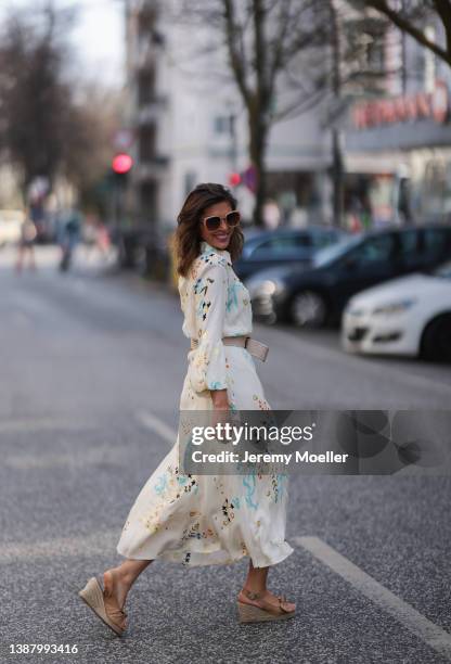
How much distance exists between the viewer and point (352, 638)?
189 inches

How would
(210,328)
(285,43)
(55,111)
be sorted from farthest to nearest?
(55,111)
(285,43)
(210,328)

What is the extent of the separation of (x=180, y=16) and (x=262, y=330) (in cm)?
903

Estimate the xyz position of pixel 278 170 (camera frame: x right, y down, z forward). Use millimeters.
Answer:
(2531, -7749, 61812)

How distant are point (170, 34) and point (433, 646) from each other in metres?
62.4

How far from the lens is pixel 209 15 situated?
2658cm

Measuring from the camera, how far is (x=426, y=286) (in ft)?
49.0

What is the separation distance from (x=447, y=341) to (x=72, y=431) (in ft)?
20.4

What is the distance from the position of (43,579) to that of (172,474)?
3.87 ft

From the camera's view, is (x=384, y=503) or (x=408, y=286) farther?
(x=408, y=286)

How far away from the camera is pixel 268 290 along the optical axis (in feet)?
68.0

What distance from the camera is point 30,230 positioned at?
40938 mm

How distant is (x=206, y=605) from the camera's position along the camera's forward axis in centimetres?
530

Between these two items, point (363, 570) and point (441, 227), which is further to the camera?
point (441, 227)

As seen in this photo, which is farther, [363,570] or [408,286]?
[408,286]

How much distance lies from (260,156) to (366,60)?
8453 millimetres

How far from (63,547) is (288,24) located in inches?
849

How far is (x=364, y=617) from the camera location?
5.07 meters

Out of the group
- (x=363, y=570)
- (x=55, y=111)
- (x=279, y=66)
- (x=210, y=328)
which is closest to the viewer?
(x=210, y=328)

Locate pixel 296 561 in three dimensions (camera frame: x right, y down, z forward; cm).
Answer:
(33, 108, 604)

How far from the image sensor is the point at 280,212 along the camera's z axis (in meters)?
55.6

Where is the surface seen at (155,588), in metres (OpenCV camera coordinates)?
(-0.31, 1.12, 5.61)

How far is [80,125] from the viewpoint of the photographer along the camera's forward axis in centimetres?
7644
